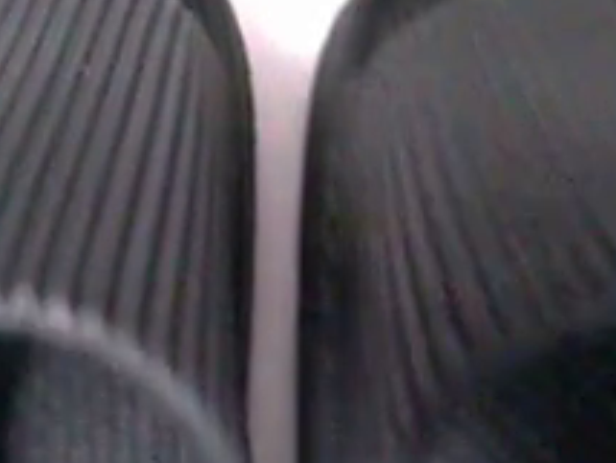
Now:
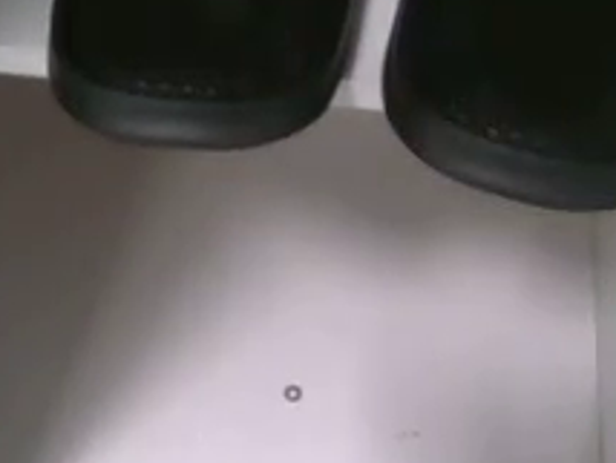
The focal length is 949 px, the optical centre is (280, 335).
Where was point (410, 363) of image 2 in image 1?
out of view
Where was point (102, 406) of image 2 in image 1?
out of view
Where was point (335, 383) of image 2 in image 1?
out of view
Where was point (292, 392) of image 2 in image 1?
out of view
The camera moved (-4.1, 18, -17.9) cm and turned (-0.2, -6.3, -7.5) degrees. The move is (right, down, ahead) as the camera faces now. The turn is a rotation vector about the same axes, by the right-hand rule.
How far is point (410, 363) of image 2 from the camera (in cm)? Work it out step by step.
Same point in image 1: out of view, so can't triangulate
Depth: about 43.2 cm
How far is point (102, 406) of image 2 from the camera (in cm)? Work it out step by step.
Same point in image 1: out of view, so can't triangulate
Depth: about 42.8 cm
